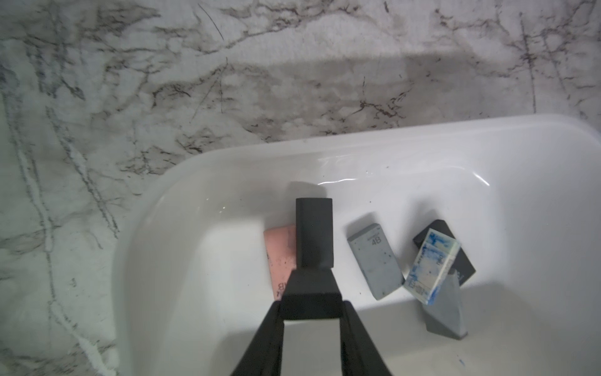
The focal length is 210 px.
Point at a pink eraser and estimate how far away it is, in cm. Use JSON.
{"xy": [280, 237], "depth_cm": 13.8}
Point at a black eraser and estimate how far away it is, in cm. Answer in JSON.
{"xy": [462, 265], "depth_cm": 15.0}
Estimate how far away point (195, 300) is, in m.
0.135
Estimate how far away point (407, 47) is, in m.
0.151
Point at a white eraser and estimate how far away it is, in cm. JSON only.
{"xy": [439, 249], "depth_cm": 13.9}
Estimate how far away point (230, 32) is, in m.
0.139
